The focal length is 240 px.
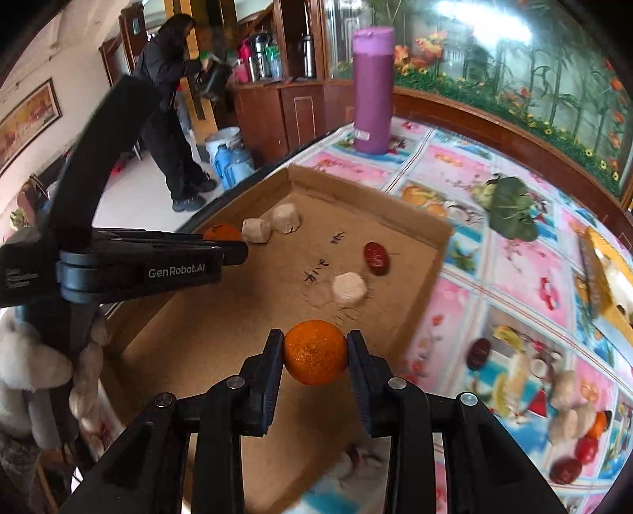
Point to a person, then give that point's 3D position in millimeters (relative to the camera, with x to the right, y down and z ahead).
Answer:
[165, 118], at (-849, -893, 1004)

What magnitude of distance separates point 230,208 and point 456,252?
9.70 inches

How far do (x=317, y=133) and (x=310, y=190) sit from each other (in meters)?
1.258

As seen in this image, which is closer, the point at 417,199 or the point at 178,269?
the point at 178,269

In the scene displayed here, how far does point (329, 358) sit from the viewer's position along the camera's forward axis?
10.4cm

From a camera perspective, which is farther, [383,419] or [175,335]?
[175,335]

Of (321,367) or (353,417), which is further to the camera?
(353,417)

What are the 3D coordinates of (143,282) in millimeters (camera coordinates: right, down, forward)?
(-69, 4, 81)

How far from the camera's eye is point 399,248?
0.229m

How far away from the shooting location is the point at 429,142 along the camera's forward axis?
37.7 centimetres

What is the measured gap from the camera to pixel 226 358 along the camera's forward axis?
174 millimetres

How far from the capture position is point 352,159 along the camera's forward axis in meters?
0.353

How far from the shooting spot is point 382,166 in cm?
33.8

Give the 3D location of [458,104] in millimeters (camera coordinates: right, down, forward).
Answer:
(657, -759, 752)

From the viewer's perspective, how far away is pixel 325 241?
240 mm

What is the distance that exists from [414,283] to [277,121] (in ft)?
4.599

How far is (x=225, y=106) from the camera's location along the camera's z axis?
156.8 cm

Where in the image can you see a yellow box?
(609,277)

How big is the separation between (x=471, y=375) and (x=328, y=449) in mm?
124
